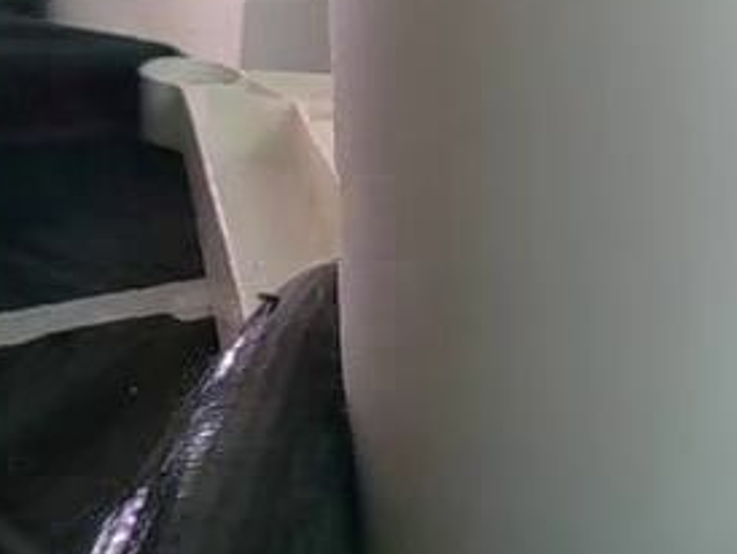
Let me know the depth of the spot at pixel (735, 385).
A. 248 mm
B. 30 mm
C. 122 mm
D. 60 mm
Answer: D
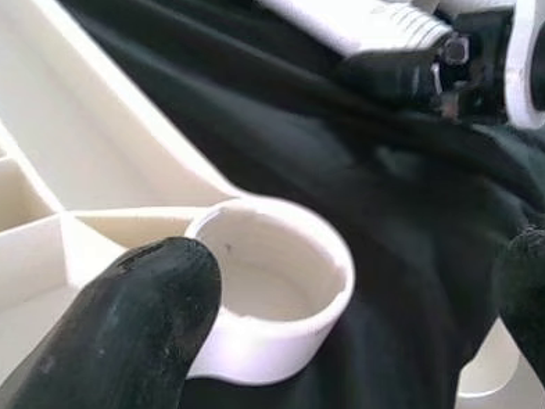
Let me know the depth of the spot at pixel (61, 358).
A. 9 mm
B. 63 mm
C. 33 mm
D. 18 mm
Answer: B
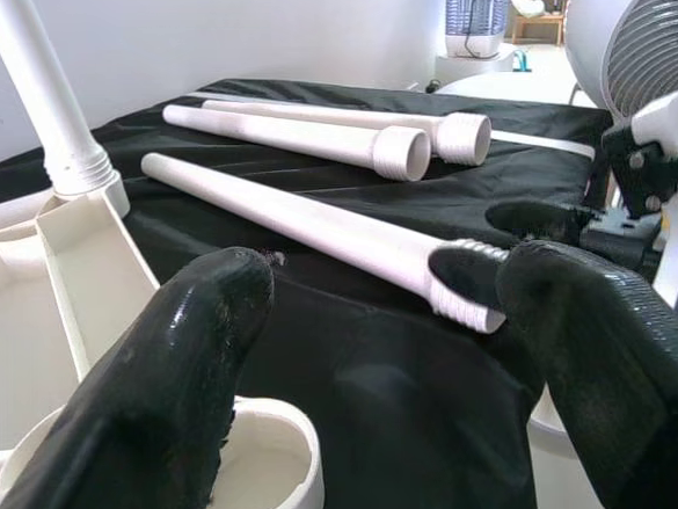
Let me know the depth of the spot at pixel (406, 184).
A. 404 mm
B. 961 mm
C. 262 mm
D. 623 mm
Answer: A
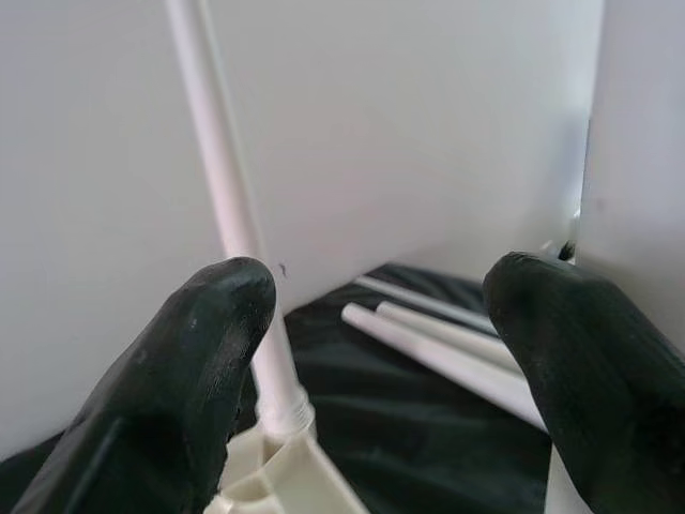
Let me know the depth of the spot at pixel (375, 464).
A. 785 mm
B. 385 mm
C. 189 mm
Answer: B
